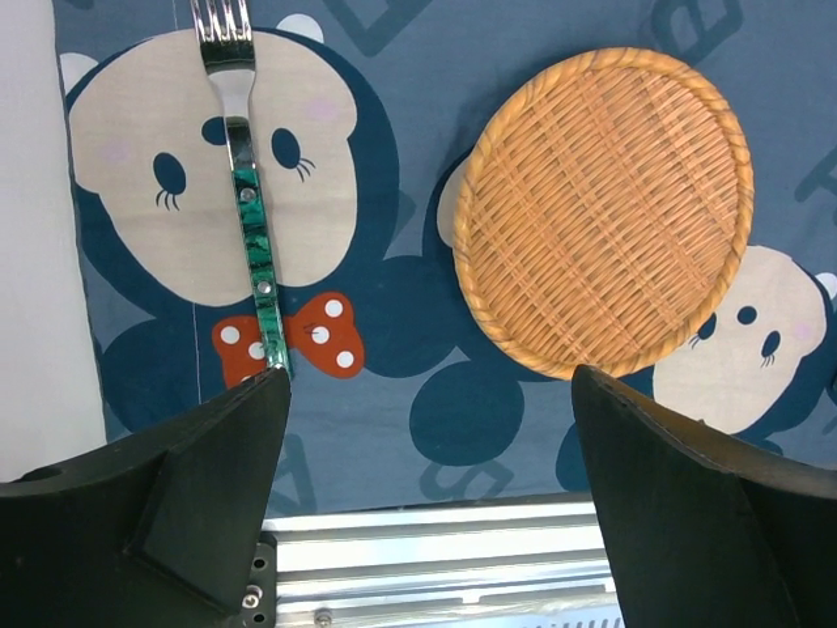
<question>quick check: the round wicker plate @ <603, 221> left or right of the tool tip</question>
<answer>right</answer>
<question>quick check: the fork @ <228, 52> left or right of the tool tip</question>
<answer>left</answer>
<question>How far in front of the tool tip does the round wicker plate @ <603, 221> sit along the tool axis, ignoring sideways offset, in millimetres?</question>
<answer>about 148 millimetres</answer>
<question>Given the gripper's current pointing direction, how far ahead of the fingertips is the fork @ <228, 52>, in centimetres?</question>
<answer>about 16.0 centimetres</answer>
